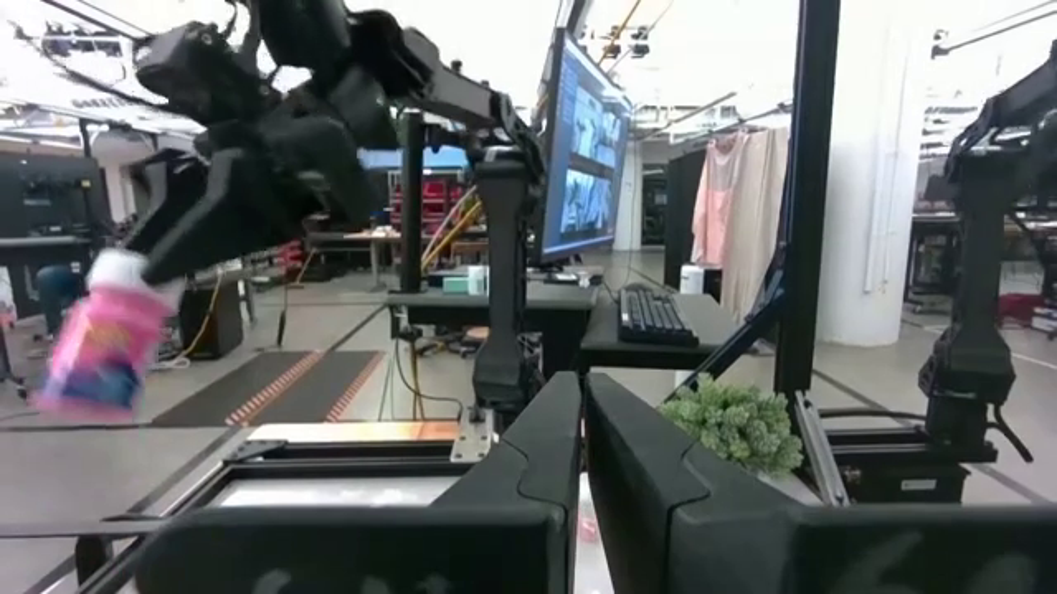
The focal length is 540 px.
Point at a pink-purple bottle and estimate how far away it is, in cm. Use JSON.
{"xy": [101, 345], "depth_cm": 25.4}
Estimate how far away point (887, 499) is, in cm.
69.1
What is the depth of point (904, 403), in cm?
287.6
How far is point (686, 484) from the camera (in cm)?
6.2
